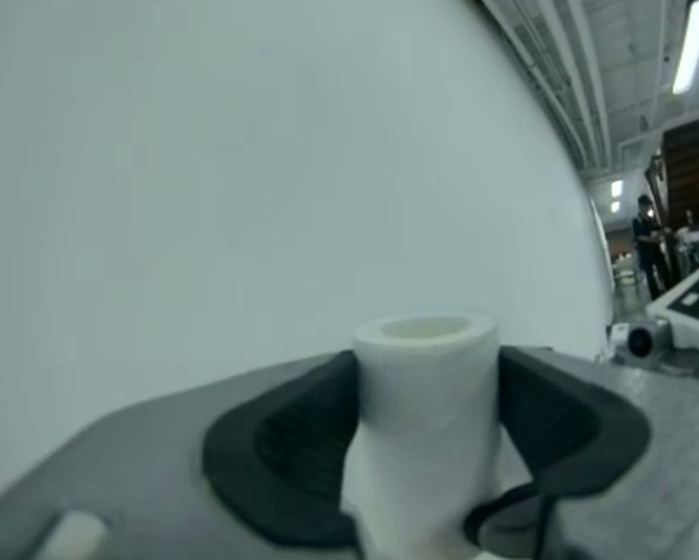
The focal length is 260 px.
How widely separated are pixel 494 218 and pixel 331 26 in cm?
43.3

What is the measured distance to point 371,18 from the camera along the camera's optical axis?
28.4cm

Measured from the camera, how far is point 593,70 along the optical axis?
0.90 m

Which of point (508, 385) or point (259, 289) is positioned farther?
point (259, 289)

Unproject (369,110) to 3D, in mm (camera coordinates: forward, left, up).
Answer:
(269, -16, 198)

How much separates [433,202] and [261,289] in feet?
0.81

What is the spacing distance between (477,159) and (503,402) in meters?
0.50

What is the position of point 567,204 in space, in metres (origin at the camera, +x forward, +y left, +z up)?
(1.174, -1.295, 0.410)

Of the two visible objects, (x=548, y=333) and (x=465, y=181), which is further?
(x=548, y=333)

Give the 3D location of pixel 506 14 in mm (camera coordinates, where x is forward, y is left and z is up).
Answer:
(745, -741, 1351)

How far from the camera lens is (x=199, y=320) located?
6.42 inches

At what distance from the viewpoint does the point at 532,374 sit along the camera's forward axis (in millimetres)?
66

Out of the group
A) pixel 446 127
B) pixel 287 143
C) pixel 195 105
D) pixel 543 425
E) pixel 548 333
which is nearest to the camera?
pixel 543 425

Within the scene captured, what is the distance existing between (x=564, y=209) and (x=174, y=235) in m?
1.56

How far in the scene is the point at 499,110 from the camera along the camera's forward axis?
611mm

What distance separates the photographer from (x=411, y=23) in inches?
14.12

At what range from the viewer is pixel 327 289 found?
0.723 feet

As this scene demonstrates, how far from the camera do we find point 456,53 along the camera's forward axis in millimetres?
474

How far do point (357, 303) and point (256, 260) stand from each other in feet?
0.31

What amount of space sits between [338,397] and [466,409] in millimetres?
42

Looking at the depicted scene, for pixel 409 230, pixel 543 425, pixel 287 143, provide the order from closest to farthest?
1. pixel 543 425
2. pixel 287 143
3. pixel 409 230

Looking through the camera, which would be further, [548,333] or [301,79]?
[548,333]

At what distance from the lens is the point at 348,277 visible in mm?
234
